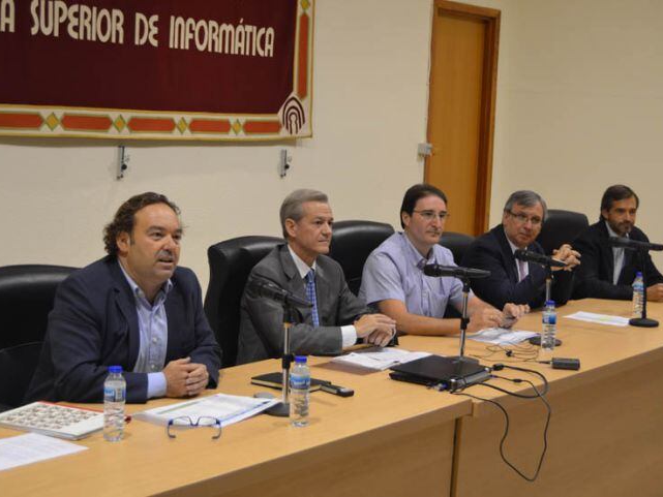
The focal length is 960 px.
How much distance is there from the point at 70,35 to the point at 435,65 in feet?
9.25

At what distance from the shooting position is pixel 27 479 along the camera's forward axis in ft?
5.90

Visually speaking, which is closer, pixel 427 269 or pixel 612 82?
pixel 427 269

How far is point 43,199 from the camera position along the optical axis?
4.06 meters

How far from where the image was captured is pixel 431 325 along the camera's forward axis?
3491 millimetres

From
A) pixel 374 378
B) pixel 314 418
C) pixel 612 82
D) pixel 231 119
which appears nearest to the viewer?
pixel 314 418

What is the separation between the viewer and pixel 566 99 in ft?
22.9

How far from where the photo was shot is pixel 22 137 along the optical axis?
394 cm

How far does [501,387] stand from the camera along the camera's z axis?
274cm

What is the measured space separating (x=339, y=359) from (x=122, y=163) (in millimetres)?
1798

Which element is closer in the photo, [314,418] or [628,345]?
[314,418]

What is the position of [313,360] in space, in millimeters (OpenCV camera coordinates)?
(-55, 347, 2990)

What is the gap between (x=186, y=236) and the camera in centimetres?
468

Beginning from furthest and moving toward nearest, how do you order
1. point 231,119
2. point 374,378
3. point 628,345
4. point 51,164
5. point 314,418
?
point 231,119 → point 51,164 → point 628,345 → point 374,378 → point 314,418

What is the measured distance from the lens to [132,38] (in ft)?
14.0

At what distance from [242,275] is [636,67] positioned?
4.48 metres

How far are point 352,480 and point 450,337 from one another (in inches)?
49.3

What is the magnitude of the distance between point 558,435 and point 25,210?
7.61 ft

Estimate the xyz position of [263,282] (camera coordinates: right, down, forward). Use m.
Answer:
(-0.17, 0.08, 2.35)

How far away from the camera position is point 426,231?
370 cm

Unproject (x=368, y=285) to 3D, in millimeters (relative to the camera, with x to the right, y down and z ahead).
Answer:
(142, 142, 3672)

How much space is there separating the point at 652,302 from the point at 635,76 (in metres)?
2.78
